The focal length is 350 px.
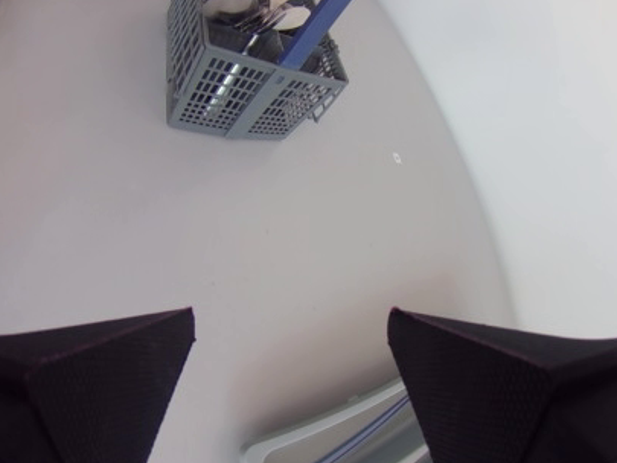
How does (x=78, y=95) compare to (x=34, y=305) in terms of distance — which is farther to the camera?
(x=78, y=95)

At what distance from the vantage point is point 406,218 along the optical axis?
0.498 metres

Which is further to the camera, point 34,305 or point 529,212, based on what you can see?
point 529,212

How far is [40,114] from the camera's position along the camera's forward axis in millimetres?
239

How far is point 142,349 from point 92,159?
0.862 feet

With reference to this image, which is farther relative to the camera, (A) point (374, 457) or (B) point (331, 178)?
(B) point (331, 178)

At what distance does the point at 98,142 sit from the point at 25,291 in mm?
151

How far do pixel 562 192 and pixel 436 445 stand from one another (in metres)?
0.687

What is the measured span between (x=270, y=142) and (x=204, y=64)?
0.152 meters

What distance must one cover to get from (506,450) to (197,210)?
0.304m

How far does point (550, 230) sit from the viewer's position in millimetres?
579

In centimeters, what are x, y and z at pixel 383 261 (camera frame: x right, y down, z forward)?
(9.5, 3.8, 43.5)

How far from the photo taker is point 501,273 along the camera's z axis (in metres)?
0.655

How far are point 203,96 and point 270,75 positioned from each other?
0.065m

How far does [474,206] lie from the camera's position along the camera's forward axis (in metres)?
0.667

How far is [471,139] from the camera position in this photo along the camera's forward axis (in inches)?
27.77

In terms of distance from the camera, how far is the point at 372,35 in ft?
2.269

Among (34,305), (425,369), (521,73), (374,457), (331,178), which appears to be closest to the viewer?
(425,369)

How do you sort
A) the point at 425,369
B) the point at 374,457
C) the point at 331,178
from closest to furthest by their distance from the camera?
the point at 425,369 < the point at 374,457 < the point at 331,178

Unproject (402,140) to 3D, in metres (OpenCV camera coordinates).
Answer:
(0.166, -0.158, 0.575)

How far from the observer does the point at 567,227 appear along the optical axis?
550 millimetres

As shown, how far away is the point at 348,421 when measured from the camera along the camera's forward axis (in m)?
0.324

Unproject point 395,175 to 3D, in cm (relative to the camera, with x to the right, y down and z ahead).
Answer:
(13.5, -8.6, 52.2)
